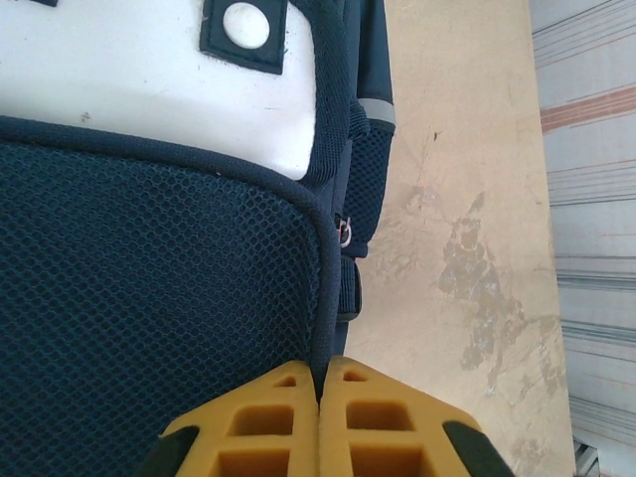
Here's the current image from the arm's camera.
between point (179, 432) and point (557, 216) which is further from camera
point (557, 216)
5 cm: is point (271, 133) farther than that from the camera?
yes
the depth at point (22, 239)? (in cm) No need to be exact. Number only.
9
Find how much deeper point (618, 208) is than point (418, 140) in this image. (in cm) No need to be exact. Number only.
15
